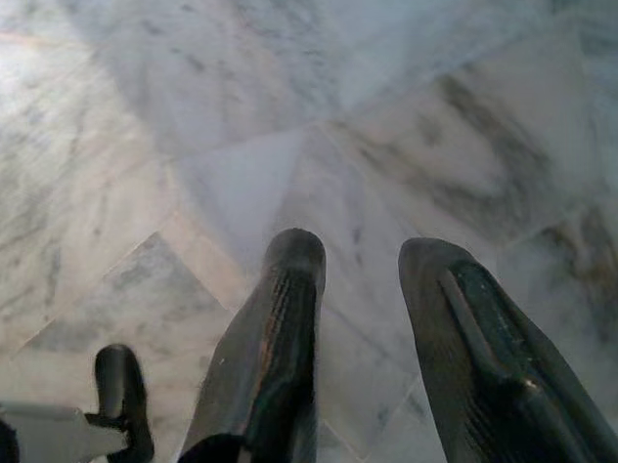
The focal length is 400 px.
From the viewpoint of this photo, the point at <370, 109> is 67.8 cm away.
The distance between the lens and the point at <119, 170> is 66.8 cm.
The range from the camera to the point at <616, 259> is 66.3 cm.
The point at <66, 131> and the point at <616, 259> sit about 96.1 cm from each other.
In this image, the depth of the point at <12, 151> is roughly 67.6 cm.
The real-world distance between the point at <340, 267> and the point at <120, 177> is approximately 39.9 cm.
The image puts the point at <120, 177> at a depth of 66.6 cm.
